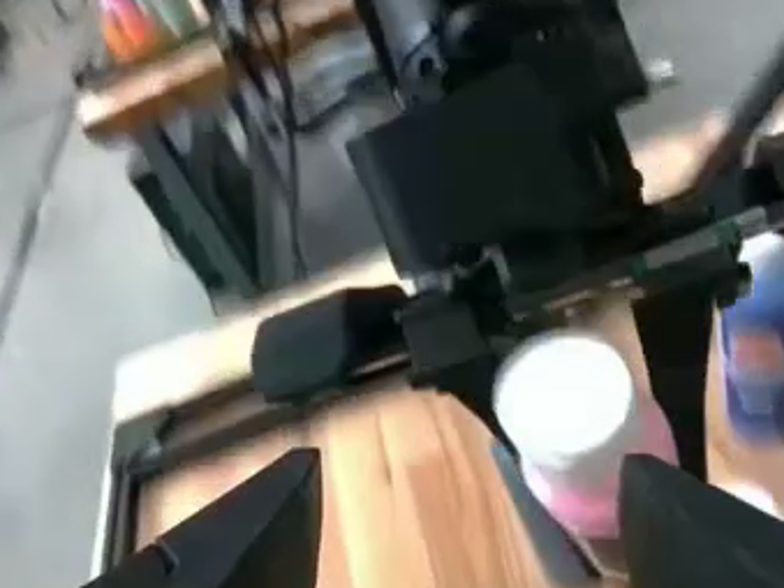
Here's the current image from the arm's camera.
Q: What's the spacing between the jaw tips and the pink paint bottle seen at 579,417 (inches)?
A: approx. 2.5 inches
